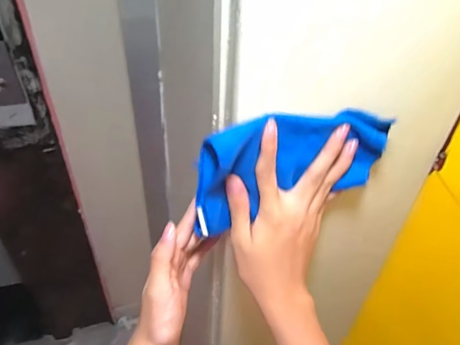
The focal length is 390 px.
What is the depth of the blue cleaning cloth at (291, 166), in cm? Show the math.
Edges: (195, 192), (393, 123)
Actual size ≈ 18.9 cm
Size in the image = √((393 - 195)² + (192 - 123)²) = 210 px
Depth = focal length · actual size / size in the image = 390 · 18.9 / 210 = 35.1 cm
